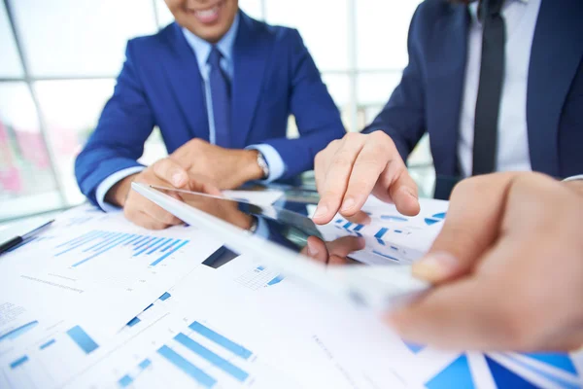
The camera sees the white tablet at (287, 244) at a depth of 0.207m.
